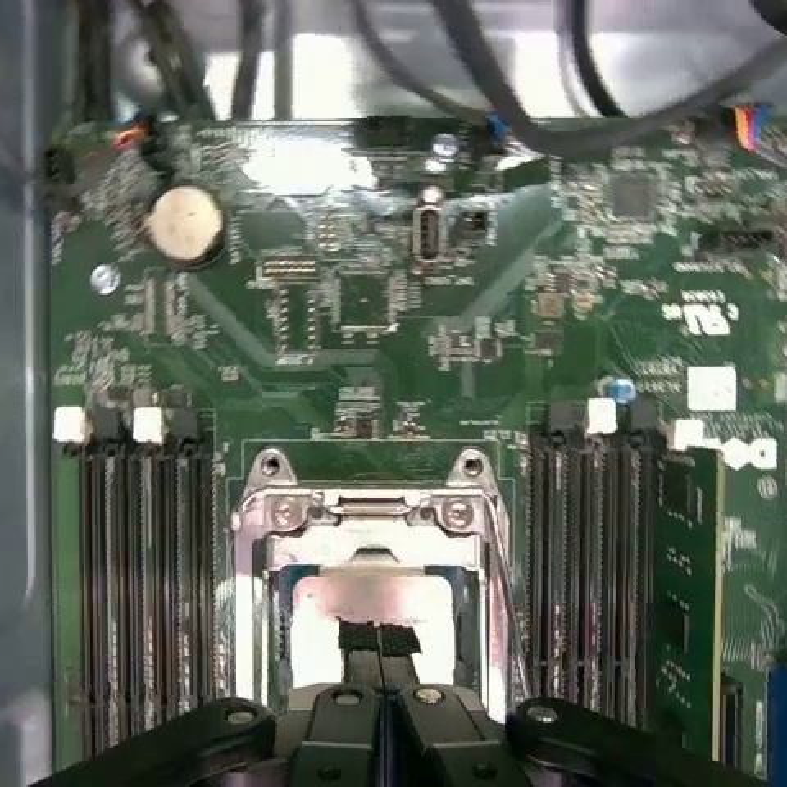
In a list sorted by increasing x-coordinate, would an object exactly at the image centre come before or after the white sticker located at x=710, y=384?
Before.
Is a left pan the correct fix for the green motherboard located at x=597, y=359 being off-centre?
No.
